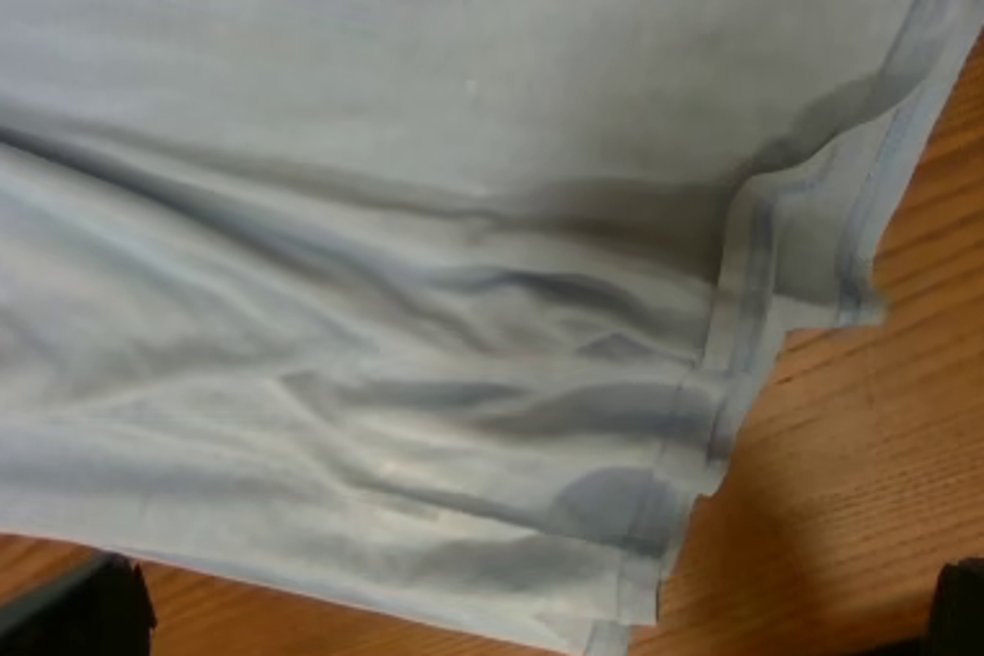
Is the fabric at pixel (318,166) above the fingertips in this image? yes
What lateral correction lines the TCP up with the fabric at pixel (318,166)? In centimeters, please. left by 7.9
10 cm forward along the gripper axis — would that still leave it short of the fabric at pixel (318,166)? yes
